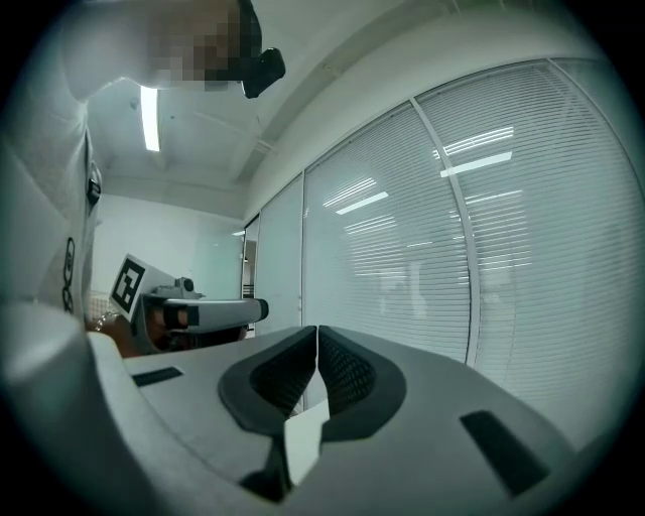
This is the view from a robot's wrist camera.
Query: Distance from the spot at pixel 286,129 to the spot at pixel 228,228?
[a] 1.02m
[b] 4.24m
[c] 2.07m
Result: c
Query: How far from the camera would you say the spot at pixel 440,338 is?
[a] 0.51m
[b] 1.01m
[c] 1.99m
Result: a
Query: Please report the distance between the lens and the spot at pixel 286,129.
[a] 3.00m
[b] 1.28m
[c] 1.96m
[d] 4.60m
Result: c
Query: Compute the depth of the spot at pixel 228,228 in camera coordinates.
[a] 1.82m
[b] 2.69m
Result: b
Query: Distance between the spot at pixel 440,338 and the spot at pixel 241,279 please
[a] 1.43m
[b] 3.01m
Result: b
